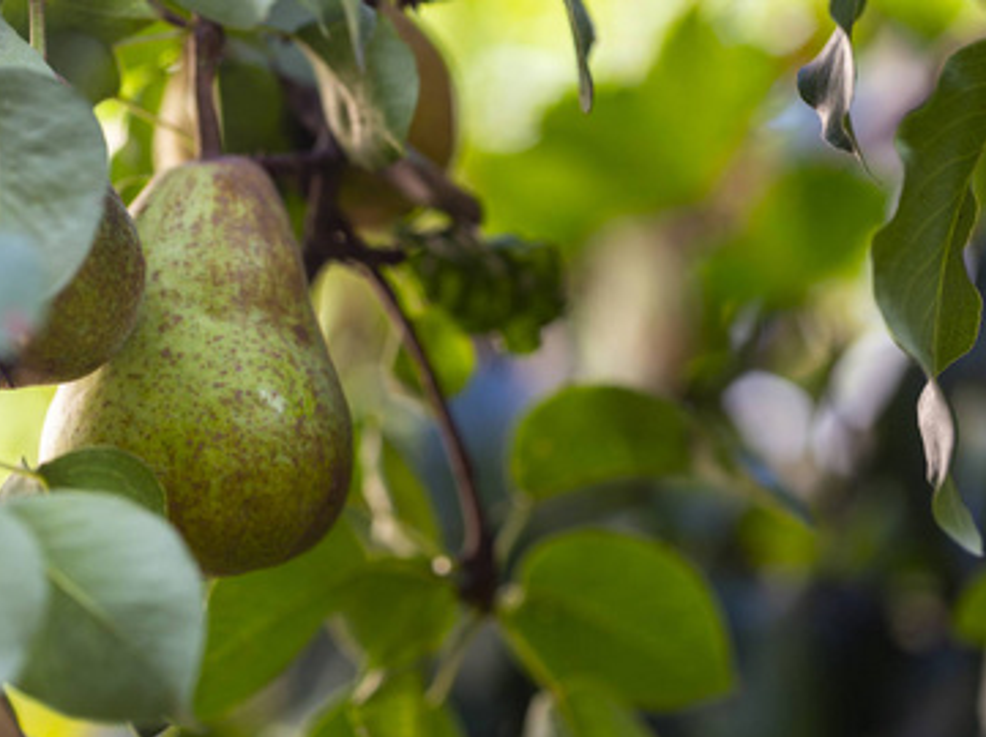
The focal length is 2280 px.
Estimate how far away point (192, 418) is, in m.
0.507
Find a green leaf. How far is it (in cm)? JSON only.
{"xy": [943, 203], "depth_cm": 51.1}
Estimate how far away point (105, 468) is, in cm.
45.8
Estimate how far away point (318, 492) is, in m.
0.523
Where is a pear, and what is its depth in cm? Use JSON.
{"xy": [222, 372], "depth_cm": 51.6}
